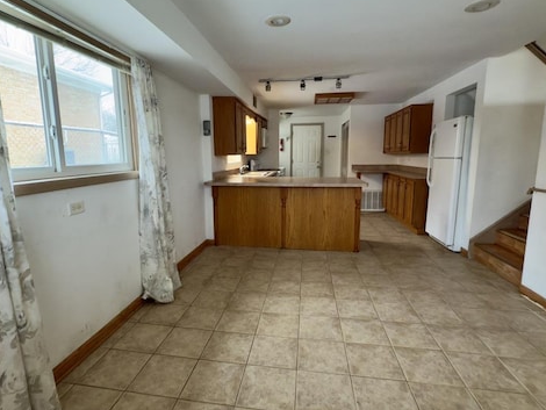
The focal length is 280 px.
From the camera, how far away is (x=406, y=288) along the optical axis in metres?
2.76

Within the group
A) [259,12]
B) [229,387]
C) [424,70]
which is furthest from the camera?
[424,70]

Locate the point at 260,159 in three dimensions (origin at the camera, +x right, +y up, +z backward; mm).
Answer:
(-358, 1190, -7167)

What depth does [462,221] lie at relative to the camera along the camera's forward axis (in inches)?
144

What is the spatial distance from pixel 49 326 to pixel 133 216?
3.19 ft

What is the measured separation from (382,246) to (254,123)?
3.18m

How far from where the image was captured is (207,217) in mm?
3952

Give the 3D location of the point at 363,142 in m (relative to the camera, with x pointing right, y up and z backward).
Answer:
(1.91, 1.37, -6.10)

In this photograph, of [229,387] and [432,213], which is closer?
[229,387]

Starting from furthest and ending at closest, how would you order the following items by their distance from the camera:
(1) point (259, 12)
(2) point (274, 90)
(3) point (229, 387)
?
(2) point (274, 90) → (1) point (259, 12) → (3) point (229, 387)

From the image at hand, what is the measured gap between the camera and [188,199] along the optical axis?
3394 mm

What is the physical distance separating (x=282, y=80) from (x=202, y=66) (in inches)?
75.6

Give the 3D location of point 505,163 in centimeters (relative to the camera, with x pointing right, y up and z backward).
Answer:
(268, 49, -337)

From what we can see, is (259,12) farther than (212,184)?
No

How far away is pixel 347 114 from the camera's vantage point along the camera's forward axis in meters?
6.48

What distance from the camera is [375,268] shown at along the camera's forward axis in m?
3.21

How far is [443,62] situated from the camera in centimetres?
337

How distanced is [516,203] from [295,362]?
3.41 metres

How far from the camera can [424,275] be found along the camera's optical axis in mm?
3046

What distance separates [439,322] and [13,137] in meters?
3.03

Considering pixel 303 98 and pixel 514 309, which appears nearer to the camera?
pixel 514 309

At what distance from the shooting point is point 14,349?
1139 millimetres

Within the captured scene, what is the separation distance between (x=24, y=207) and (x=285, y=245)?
9.69 feet
